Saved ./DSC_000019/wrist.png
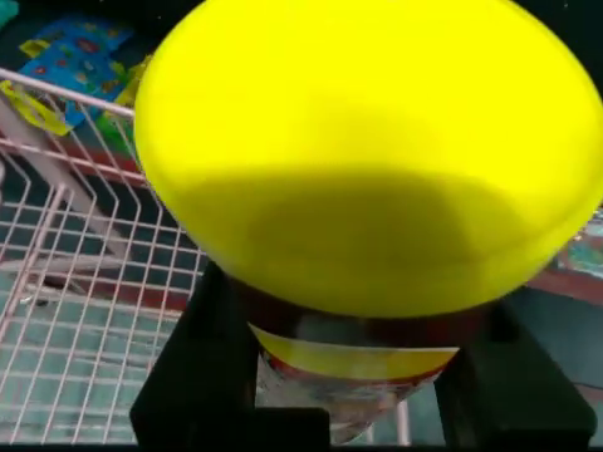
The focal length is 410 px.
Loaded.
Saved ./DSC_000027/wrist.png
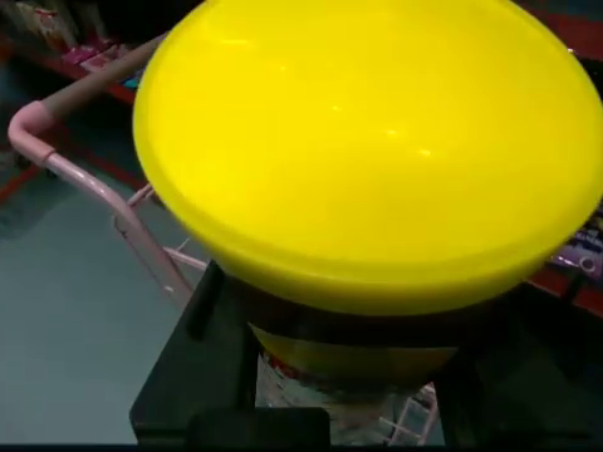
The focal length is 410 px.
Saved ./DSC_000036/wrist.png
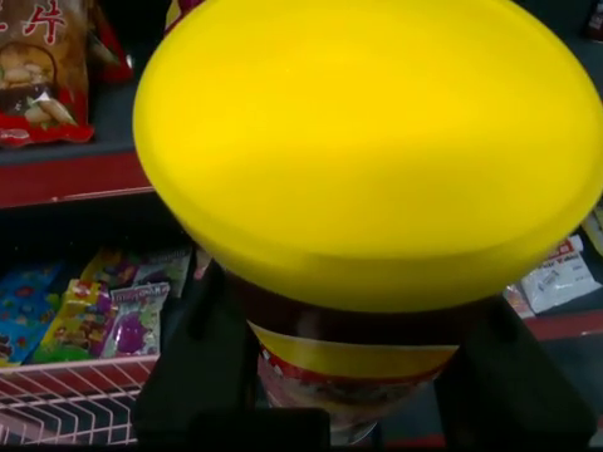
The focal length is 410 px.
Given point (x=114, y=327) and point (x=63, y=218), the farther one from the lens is point (x=63, y=218).
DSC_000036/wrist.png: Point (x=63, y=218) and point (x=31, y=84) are 20.0 inches apart.
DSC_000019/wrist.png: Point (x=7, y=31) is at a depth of 27.0 inches.
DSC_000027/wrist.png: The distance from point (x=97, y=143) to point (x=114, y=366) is 45.6 inches.
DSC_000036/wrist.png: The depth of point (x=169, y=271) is 32.2 inches.
